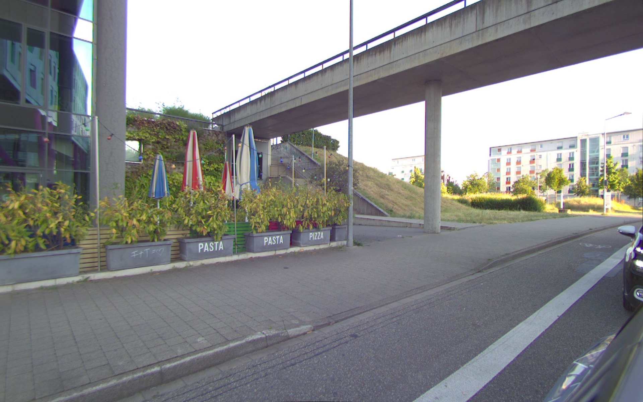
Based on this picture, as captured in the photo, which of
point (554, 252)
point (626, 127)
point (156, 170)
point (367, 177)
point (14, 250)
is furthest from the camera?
point (626, 127)

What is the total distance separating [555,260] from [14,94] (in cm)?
1655

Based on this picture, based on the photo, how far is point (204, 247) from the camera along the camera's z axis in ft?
21.3

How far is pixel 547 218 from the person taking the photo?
65.1ft

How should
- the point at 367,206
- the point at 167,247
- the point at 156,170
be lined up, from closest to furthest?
1. the point at 167,247
2. the point at 156,170
3. the point at 367,206

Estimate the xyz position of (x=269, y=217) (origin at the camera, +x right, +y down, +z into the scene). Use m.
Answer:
(-1.06, 0.43, 7.34)

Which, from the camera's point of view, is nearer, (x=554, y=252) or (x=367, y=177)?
(x=554, y=252)

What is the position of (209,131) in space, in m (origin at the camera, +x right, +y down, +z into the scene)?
(-6.82, -3.98, 21.00)

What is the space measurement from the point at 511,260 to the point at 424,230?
4.82 meters

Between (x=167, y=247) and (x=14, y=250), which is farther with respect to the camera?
(x=167, y=247)

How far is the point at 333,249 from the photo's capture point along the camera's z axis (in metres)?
8.41

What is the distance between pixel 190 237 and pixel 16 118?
30.6 feet

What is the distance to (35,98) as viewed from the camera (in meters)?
11.6

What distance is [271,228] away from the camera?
804 centimetres

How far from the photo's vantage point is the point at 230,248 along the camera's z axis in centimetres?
688

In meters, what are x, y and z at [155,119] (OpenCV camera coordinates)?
(-10.84, -5.04, 22.31)

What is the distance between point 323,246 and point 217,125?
55.0 feet

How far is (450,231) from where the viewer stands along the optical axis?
1215 centimetres

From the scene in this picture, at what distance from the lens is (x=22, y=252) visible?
5.00 metres

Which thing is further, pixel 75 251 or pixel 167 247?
pixel 167 247

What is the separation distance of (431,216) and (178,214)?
9.03m

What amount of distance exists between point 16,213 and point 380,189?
22.2 meters

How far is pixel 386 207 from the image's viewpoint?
21211mm
